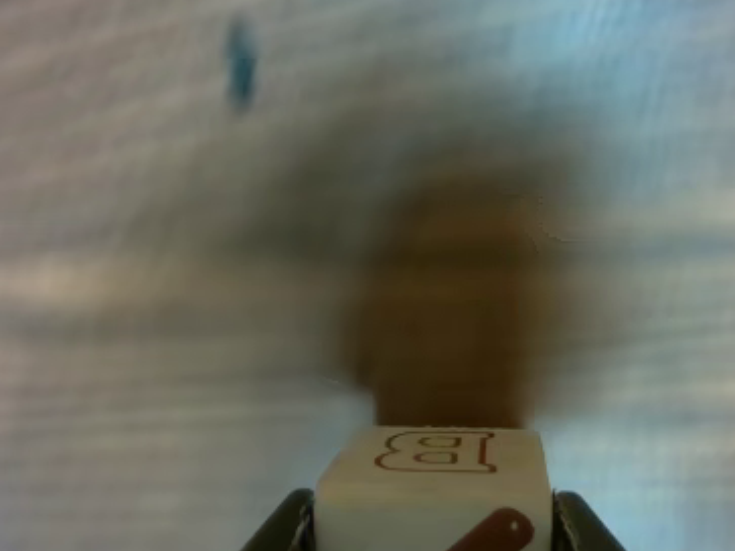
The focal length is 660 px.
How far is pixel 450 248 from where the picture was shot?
0.372ft

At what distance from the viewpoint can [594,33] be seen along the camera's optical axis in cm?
10.4

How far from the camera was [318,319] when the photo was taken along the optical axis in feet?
0.393

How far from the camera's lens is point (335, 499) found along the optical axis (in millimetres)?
84

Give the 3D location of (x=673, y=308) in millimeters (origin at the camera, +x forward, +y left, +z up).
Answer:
(108, -53, -6)

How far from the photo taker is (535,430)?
11.6cm

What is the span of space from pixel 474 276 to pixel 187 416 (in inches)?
2.38

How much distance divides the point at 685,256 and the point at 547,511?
5.3cm

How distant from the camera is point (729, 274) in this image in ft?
0.347

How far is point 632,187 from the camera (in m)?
0.107

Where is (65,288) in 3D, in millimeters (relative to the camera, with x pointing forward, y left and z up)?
(127, 55, -3)

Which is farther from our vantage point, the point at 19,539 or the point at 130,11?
the point at 19,539

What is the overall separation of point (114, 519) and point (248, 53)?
0.093 meters

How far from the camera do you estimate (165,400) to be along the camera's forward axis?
0.419ft

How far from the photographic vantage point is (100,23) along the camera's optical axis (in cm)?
11.8

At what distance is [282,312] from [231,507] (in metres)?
0.040

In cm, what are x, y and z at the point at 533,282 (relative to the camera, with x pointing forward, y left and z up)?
(11.2, -2.9, -0.1)

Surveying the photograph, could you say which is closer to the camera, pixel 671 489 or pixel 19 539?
pixel 671 489

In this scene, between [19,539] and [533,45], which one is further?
[19,539]

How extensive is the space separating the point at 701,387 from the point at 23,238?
0.412ft

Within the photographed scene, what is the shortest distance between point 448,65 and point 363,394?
2.33 inches
